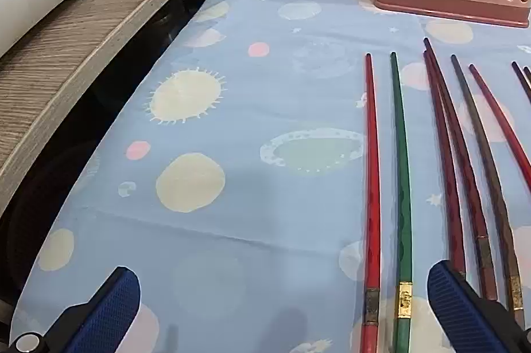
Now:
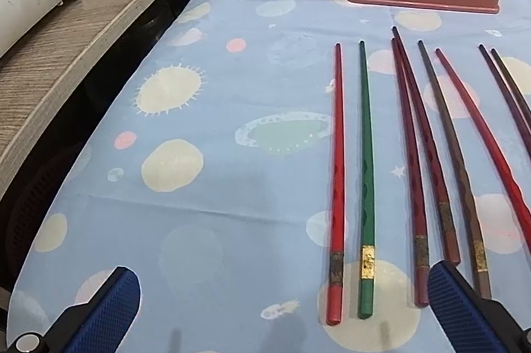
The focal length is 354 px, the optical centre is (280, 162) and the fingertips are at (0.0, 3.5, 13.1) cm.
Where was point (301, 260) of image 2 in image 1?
[331, 295]
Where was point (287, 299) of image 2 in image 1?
[318, 338]
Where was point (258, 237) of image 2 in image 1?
[285, 269]
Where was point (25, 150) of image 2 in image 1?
[29, 160]
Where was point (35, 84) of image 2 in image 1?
[41, 86]
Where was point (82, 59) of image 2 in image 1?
[93, 59]
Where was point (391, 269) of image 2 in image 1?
[427, 306]
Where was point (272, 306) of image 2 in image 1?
[302, 345]
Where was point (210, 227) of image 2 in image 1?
[233, 255]
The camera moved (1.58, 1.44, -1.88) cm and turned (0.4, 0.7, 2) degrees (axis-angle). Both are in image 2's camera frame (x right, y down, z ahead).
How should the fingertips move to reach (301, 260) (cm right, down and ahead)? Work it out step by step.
Match in image 1: (331, 295)
Lens distortion: too large to triangulate
Depth: about 19.0 cm
Right of the camera = (x - centre x) * depth / focal length = (301 - 280) * 19.0 / 354 = 1.1 cm
Down from the camera = (y - centre y) * depth / focal length = (260 - 162) * 19.0 / 354 = 5.3 cm
Offset = (right, down, depth) - fingertips = (1.1, 5.3, 19.0) - (0.0, 3.5, 13.1) = (1.1, 1.8, 5.9) cm
Is that point where the fingertips would close? no
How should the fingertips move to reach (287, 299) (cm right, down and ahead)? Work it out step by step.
Match in image 1: (318, 338)
Lens distortion: too large to triangulate
Depth: about 17.6 cm
Right of the camera: about 0.4 cm
Down from the camera: about 7.2 cm
Offset = (right, down, depth) - fingertips = (0.4, 7.2, 17.6) - (0.0, 3.5, 13.1) = (0.4, 3.7, 4.5) cm
Is that point where the fingertips would close? no
